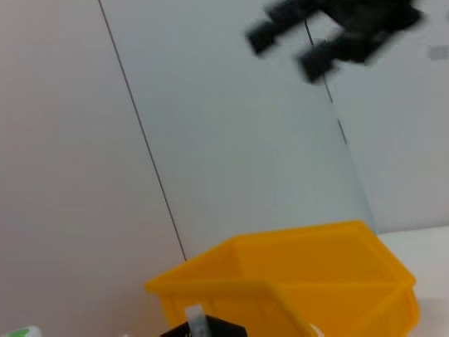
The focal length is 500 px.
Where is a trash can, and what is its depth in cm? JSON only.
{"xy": [285, 279], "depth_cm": 56.3}
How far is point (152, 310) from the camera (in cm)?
59.1
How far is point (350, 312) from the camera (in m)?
0.50
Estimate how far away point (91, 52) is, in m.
0.62
